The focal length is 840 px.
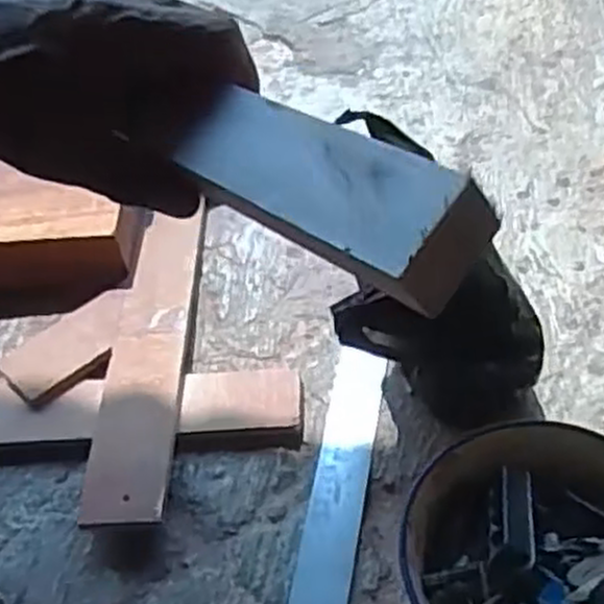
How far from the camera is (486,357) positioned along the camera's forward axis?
21.60 inches

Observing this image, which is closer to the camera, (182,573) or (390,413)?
(182,573)

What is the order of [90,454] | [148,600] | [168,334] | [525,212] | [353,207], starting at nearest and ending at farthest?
[353,207] < [148,600] < [90,454] < [168,334] < [525,212]

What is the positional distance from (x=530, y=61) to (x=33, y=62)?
81.8 centimetres

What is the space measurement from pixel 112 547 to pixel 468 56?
2.391 feet

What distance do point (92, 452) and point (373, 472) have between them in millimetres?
220

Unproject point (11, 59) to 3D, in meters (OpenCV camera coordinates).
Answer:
(-0.110, -0.092, 0.331)

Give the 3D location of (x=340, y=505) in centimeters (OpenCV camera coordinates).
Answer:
(2.9, 15.4, 62.9)

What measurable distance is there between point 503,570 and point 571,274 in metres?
0.350

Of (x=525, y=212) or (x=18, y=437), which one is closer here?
(x=18, y=437)

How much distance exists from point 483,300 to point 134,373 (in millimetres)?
317

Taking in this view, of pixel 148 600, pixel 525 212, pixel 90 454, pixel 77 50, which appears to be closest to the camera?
pixel 77 50

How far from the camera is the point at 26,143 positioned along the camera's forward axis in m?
0.348

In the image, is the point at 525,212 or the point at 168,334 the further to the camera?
the point at 525,212

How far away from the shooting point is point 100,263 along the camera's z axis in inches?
31.27

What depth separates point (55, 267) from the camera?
2.616ft

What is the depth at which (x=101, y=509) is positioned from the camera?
60.9 cm

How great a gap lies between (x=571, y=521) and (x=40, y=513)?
39.6 centimetres

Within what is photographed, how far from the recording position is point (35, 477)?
67.1 cm

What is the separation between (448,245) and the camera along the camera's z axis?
0.253 metres

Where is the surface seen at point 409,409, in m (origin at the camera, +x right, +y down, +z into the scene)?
(0.088, 0.088, 0.679)

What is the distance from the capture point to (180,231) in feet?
2.705

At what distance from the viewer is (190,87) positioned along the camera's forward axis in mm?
332
